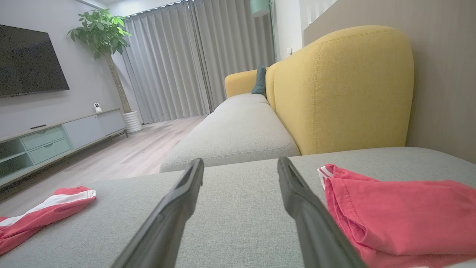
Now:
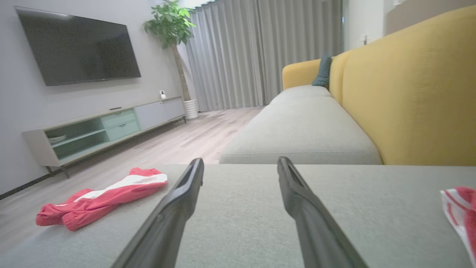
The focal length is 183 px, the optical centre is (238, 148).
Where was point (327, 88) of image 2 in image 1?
[264, 95]
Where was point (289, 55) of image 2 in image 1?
[230, 65]
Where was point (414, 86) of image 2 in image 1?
[311, 92]
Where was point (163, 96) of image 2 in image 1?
[97, 109]
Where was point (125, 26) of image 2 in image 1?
[46, 33]
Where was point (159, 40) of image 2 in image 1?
[90, 49]
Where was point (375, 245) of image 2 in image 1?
[270, 216]
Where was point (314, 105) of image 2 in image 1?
[250, 111]
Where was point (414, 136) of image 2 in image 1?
[316, 130]
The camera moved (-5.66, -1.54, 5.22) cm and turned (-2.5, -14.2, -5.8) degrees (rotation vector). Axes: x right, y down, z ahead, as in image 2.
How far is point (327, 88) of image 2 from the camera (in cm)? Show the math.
In image 1: (264, 95)
Lens distortion: small
With the camera's turn undone = (264, 95) rotated by (2.5, 14.2, 5.8) degrees = (320, 87)
Shift in x = 320 − 327 = -7 px, too small to triangulate
Depth by eye ≈ 213.9 cm
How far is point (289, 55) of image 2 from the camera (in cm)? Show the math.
In image 1: (230, 65)
Lens distortion: small
With the camera's turn undone = (230, 65) rotated by (2.5, 14.2, 5.8) degrees = (286, 55)
Shift in x = 286 − 289 = -3 px, too small to triangulate
Depth by eye ≈ 337.3 cm
